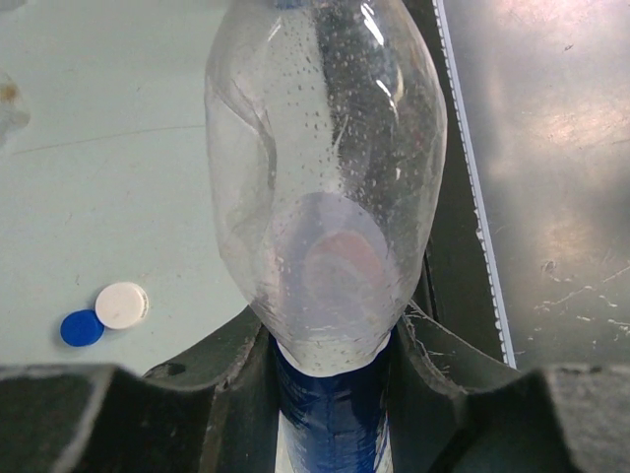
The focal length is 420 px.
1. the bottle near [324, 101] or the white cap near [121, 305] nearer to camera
That would be the bottle.
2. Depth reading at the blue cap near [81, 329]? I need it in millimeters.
The depth is 348 millimetres.
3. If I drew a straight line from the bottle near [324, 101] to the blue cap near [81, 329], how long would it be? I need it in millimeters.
roughly 362 millimetres
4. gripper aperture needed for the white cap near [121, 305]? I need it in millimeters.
42 millimetres
